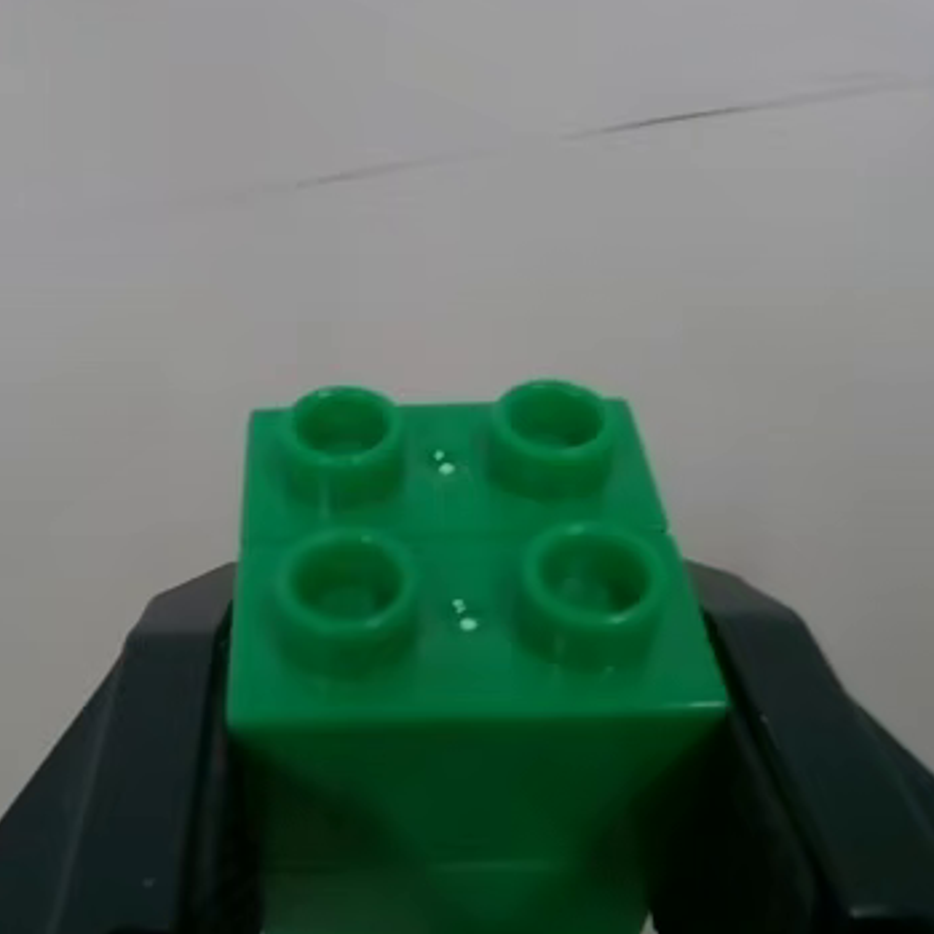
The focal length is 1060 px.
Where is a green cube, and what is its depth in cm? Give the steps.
Pixel: (475, 670)
Edge pixels: (227, 681), (714, 669)
Size in the image = √((714 − 227)² + (681 − 669)²) = 487 px
Actual size ≈ 3.1 cm
Distance = focal length × actual size / size in the image = 1060 × 3.1 / 487 = 6.7 cm
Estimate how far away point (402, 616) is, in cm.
6.8
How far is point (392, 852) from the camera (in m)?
0.076
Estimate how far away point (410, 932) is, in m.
0.087
